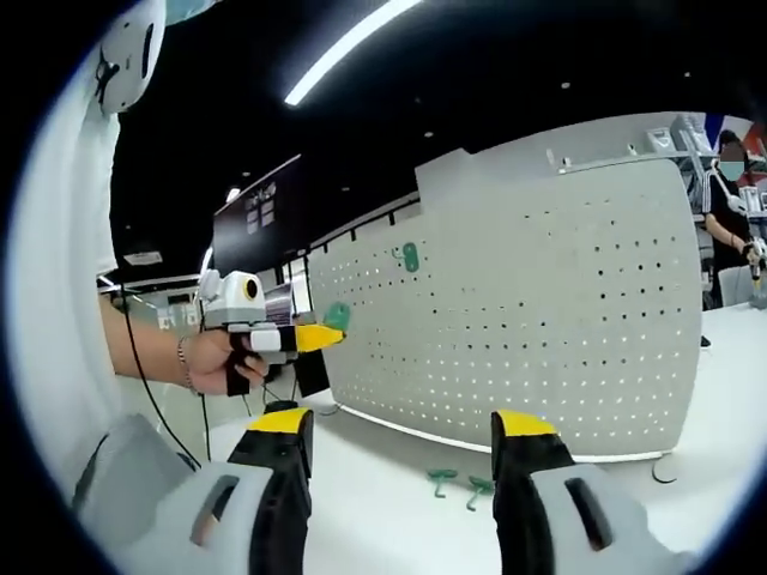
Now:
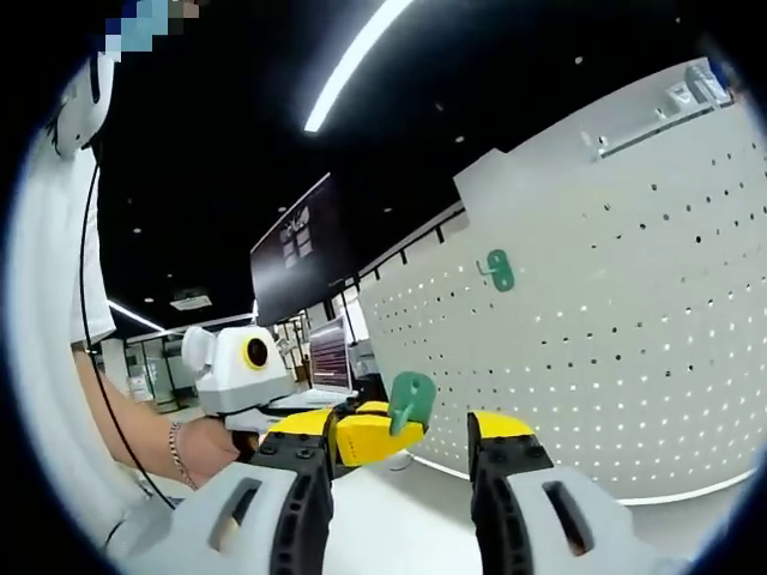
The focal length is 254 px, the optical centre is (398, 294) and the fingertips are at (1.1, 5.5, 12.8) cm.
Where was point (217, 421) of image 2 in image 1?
[221, 329]
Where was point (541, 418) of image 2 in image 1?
[461, 387]
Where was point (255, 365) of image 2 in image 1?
[249, 297]
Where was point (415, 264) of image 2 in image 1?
[362, 242]
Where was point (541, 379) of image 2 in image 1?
[462, 355]
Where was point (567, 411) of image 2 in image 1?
[483, 383]
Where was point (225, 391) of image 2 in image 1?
[231, 308]
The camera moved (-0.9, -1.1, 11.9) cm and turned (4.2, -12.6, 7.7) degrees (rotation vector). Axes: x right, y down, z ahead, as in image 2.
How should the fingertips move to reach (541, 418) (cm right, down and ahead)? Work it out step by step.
Same point in image 1: (461, 387)
Lens distortion: too large to triangulate
Depth ≈ 22.9 cm
Right of the camera ≈ 16.2 cm
Down from the camera ≈ 14.0 cm
Offset = (right, down, depth) - fingertips = (16.2, 14.0, 22.9) - (1.1, 5.5, 12.8) = (15.1, 8.5, 10.1) cm
If I closed now, would that point be between the fingertips? no
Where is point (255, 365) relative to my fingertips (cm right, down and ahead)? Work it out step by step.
Same point in image 1: (249, 297)
Lens distortion: too large to triangulate
Depth ≈ 16.7 cm
Right of the camera ≈ -10.9 cm
Down from the camera ≈ 5.5 cm
Offset = (right, down, depth) - fingertips = (-10.9, 5.5, 16.7) - (1.1, 5.5, 12.8) = (-12.0, 0.0, 3.9) cm
If I closed now, would that point be between the fingertips? no
